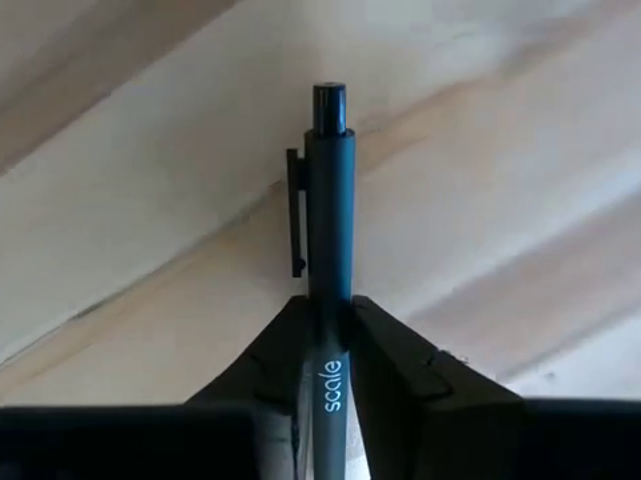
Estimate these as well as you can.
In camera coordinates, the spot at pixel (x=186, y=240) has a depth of 99 mm.
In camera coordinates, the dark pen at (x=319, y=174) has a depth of 90 mm.
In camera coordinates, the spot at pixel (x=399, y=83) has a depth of 92 mm.
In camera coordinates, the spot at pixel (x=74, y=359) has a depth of 109 mm.
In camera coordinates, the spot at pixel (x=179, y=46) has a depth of 81 mm.
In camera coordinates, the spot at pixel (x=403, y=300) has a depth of 118 mm.
